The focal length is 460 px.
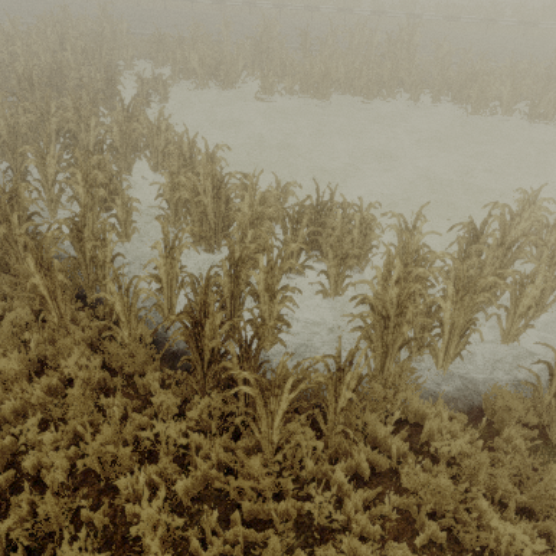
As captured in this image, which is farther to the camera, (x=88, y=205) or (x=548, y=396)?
(x=88, y=205)

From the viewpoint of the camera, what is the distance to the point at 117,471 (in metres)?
4.97

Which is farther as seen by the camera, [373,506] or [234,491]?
[373,506]

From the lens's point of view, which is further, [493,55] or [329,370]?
[493,55]

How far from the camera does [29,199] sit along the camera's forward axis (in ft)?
24.4

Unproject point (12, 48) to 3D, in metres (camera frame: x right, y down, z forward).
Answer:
(-9.18, -7.91, 15.72)

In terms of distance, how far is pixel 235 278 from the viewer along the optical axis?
6.56 m

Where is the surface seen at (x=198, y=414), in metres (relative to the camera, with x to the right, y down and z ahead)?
(-0.95, 1.61, 5.40)

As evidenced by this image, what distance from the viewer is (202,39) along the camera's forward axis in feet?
61.7

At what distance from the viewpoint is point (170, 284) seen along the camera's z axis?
6.87 meters

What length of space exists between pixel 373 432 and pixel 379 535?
1.10m

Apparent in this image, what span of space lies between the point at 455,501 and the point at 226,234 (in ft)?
20.3

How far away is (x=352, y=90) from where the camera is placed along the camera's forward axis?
17525mm

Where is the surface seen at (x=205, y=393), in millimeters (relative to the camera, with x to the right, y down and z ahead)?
(-934, 1478, 5826)

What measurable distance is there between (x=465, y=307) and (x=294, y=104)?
46.2 feet

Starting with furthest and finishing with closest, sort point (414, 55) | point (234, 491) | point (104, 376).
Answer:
point (414, 55) > point (104, 376) > point (234, 491)

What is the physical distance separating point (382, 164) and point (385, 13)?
18.1 metres

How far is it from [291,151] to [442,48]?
879cm

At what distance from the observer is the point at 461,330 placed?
639 centimetres

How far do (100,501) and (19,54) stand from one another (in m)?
16.7

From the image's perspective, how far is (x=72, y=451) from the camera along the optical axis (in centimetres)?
512

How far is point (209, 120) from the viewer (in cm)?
1643

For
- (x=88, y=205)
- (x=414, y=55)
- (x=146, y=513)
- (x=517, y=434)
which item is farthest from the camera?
(x=414, y=55)
